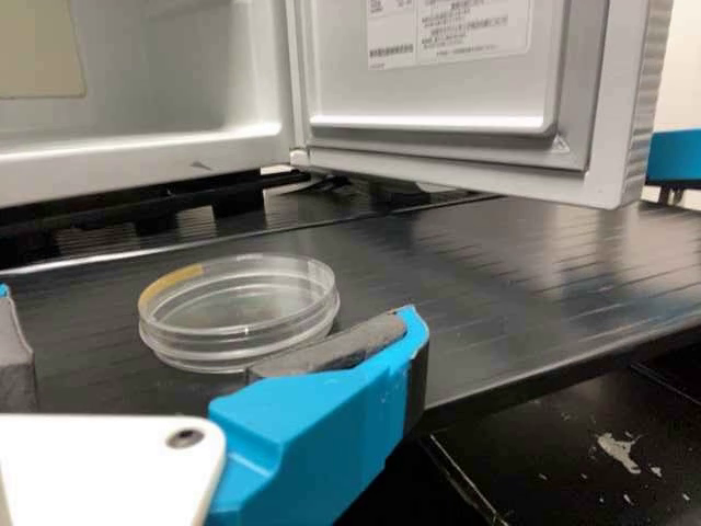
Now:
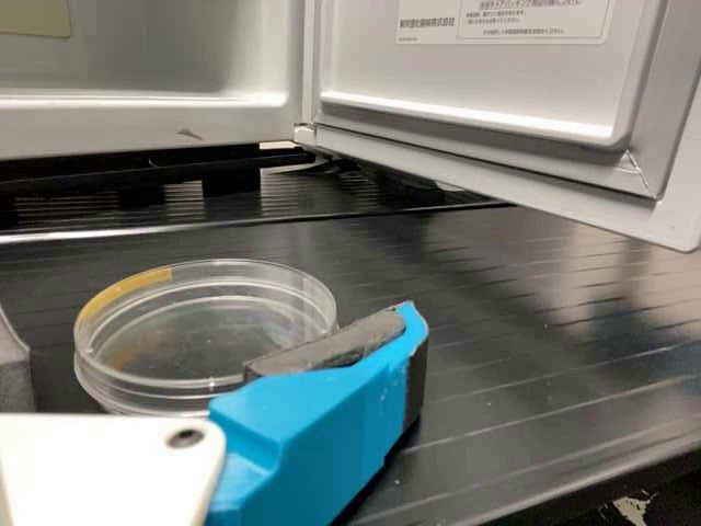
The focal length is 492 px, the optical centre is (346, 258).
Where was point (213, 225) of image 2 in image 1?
[227, 239]
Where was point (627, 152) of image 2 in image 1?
[556, 136]
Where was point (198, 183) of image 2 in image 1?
[209, 208]
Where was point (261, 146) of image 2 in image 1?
[262, 171]
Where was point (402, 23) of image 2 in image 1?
[371, 53]
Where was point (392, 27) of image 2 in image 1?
[364, 57]
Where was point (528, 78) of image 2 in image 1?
[475, 87]
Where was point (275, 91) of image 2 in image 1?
[270, 122]
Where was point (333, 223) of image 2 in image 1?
[332, 228]
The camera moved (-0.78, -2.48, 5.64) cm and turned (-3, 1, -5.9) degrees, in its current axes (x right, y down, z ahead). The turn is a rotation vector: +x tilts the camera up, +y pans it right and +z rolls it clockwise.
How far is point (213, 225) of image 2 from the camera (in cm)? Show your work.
Match in image 1: (227, 239)
Lens distortion: small
With the camera's turn undone = (227, 239) rotated by (3, -1, 5.9) degrees = (221, 200)
Shift in y = 200 - 225 = -25 px
Pixels from centre = 200 - 258 = -58 px
Depth = (focal length * move down - pixels from centre * move ahead) / shift = (492 * (-2.48) - (-58) * 5.64) / (-25) = (-1220.16 - (-327.12)) / (-25) = -893.04 / (-25) = 35.7 cm
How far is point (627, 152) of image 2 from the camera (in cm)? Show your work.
Match in image 1: (556, 136)
Lens distortion: small
With the camera's turn undone = (556, 136) rotated by (3, -1, 5.9) degrees = (561, 131)
Shift in x = 561 - 627 = -66 px
Pixels from centre = 561 - 346 = 215 px
Depth = (focal length * move right - pixels from centre * move ahead) / shift = (492 * (-0.78) - 215 * 5.64) / (-66) = (-383.76 - 1212.6) / (-66) = -1596.36 / (-66) = 24.2 cm
